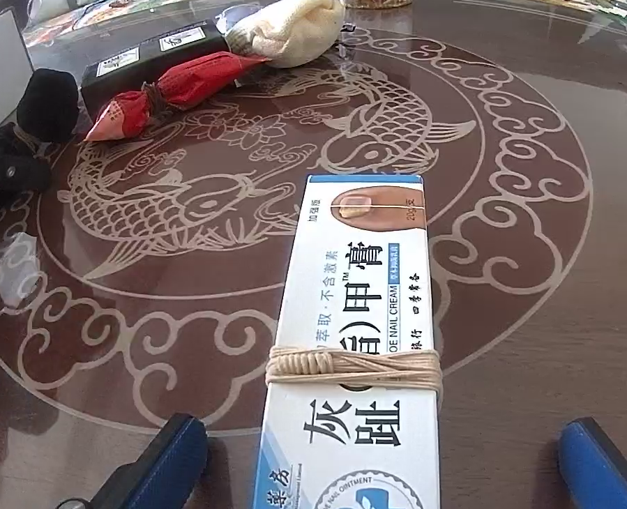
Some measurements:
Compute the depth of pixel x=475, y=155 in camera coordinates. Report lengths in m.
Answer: 0.191 metres
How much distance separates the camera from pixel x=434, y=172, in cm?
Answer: 18.5 centimetres
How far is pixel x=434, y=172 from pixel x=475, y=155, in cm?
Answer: 2.6 centimetres
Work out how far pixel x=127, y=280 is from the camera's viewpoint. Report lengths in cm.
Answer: 16.3 centimetres
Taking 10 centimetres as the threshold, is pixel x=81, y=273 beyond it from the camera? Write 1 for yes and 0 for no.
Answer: 1
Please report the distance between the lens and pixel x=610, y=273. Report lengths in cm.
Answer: 13.7 centimetres
